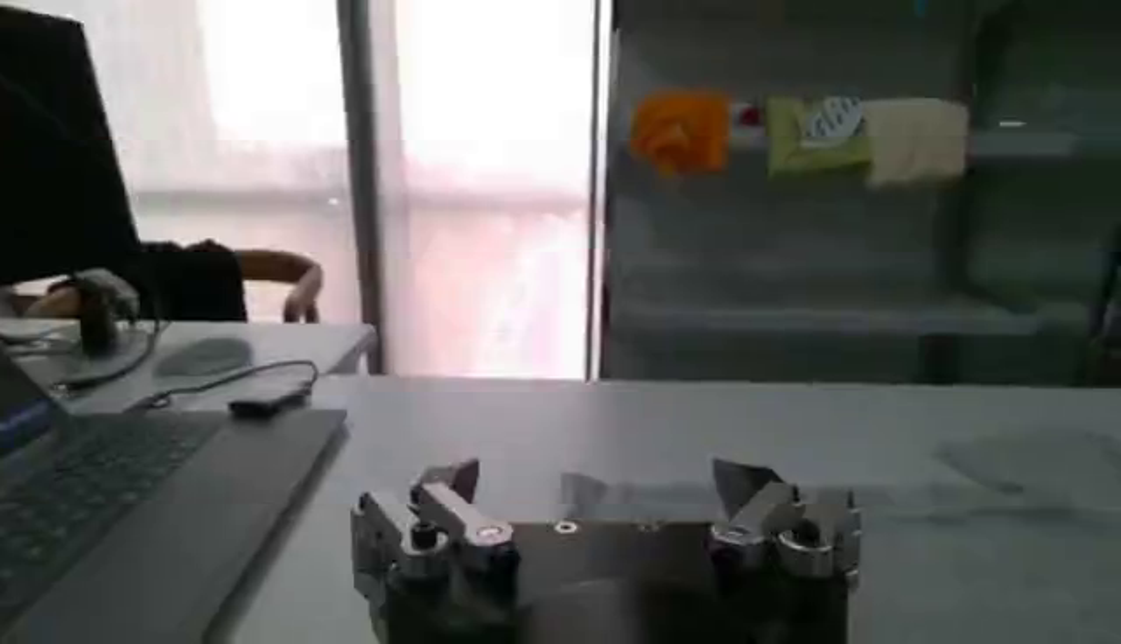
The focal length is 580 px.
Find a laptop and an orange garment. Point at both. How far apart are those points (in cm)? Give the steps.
Laptop: at (149, 497), depth ≈ 40.2 cm
Orange garment: at (683, 121), depth ≈ 108.2 cm
Difference across the image ≈ 72.6 cm
Depth difference = 108.2 - 40.2 = 68.0 cm
Distance = sqrt(difference across the image^2 + depth difference^2) = sqrt(72.6^2 + 68.0^2) = 99.5 cm
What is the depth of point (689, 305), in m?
1.23
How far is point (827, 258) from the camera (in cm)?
153.1
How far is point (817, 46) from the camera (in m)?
1.42
